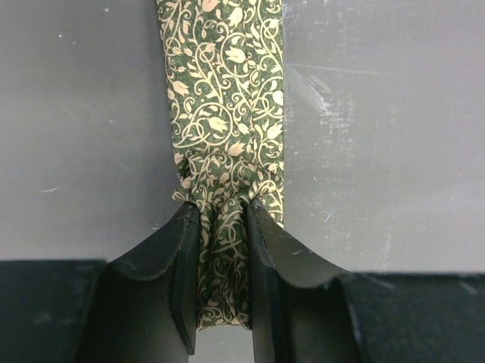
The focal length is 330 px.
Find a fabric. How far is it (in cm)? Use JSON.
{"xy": [219, 8], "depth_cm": 13.0}
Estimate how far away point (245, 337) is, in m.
0.17
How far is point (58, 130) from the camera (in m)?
0.15
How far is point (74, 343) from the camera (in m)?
0.03
